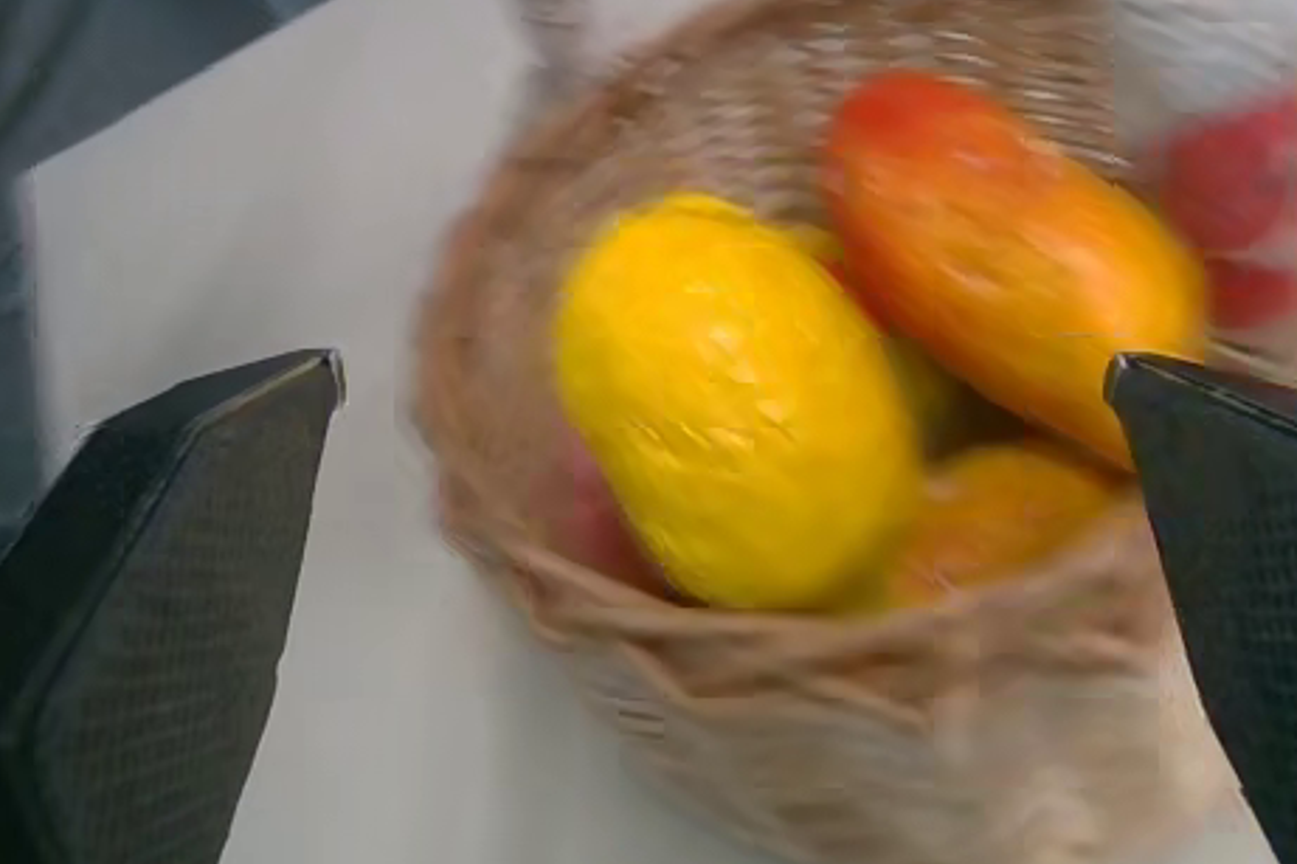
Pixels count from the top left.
<question>Before I do anything, I need to know how wide the lemon at (730, 392) is. Use inches. Leave out the unit.</question>
<answer>2.3</answer>
